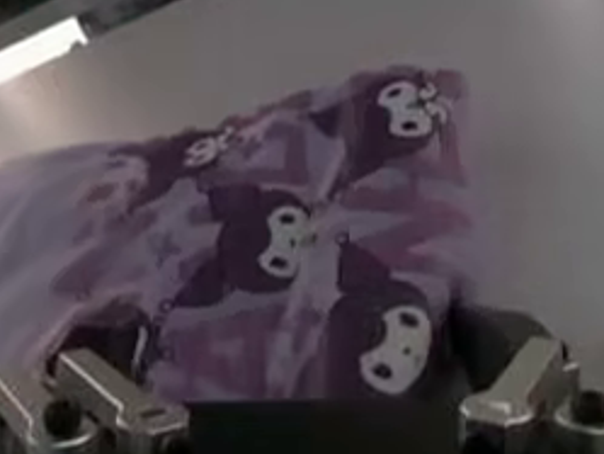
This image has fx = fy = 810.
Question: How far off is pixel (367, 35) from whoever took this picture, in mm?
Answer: 415 millimeters

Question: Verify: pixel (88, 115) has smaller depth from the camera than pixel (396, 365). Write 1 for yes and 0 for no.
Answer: 0

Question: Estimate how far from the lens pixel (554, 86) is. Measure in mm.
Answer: 304 millimeters

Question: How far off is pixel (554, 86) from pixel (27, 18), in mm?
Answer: 1123 millimeters

